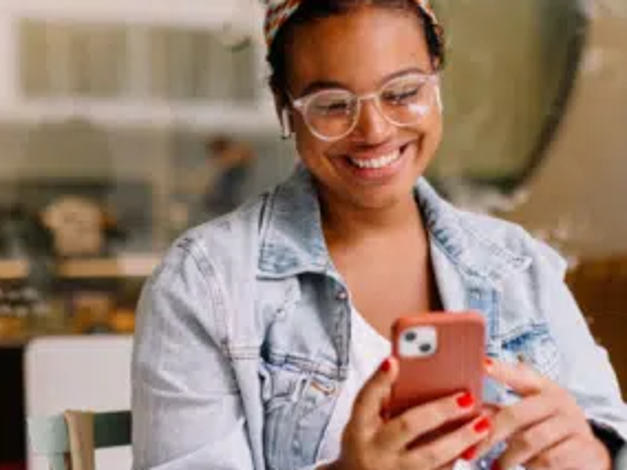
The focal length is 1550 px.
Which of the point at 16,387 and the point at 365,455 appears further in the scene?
the point at 16,387

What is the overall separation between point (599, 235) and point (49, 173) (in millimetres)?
2187

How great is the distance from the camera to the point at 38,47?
5.36 meters

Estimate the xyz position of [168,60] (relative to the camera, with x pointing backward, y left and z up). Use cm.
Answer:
(-549, 51, 62)

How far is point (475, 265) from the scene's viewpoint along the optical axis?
215 cm

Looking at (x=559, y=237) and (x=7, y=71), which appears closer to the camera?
(x=559, y=237)

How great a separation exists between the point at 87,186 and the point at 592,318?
235cm

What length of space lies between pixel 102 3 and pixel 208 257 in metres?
3.52

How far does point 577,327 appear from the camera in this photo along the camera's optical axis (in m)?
2.19

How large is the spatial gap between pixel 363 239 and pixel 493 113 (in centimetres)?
271

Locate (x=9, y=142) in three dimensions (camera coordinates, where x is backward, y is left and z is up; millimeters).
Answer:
(-5455, 1074, 328)

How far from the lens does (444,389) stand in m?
1.55

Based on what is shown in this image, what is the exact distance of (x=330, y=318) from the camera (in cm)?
204

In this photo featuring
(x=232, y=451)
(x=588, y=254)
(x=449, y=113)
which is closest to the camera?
(x=232, y=451)

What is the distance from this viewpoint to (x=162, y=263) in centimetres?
204

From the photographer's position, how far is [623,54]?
4.31 metres

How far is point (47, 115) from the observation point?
5488 millimetres

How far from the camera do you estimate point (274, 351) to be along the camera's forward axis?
6.56ft

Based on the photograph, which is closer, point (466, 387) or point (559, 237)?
point (466, 387)

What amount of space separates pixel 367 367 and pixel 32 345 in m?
2.58

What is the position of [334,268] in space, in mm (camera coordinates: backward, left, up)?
(-2064, -28, -44)

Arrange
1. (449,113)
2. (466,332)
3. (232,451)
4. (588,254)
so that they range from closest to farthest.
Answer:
(466,332) → (232,451) → (588,254) → (449,113)

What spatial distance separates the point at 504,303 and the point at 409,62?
359 millimetres
